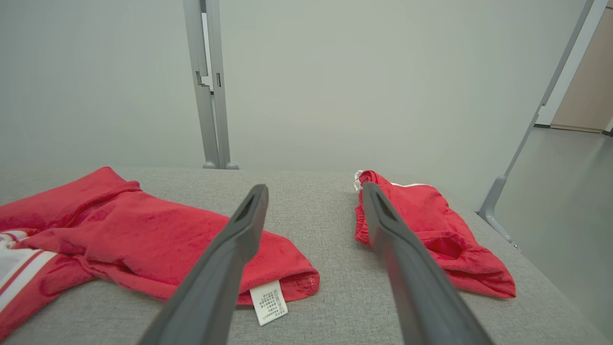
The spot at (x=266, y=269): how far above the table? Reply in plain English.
The spot at (x=266, y=269) is 2.8 centimeters above the table.

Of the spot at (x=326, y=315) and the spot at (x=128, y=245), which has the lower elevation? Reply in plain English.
Of the spot at (x=326, y=315) and the spot at (x=128, y=245), the spot at (x=326, y=315) is lower.

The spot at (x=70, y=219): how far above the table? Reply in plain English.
The spot at (x=70, y=219) is 3.8 centimeters above the table.

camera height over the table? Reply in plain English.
The lens's height over the table is 20.6 centimeters.

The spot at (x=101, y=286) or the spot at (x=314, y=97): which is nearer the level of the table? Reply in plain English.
The one that's lower is the spot at (x=101, y=286).

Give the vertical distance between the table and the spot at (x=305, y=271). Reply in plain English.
Measured up from the table, the spot at (x=305, y=271) is at 2.3 centimeters.

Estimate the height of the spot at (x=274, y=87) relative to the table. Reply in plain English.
Measured up from the table, the spot at (x=274, y=87) is at 10.2 centimeters.

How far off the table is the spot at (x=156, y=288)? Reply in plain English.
Relative to the table, the height of the spot at (x=156, y=288) is 1.7 centimeters.

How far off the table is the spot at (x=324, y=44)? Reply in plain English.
Relative to the table, the height of the spot at (x=324, y=44) is 22.1 centimeters.

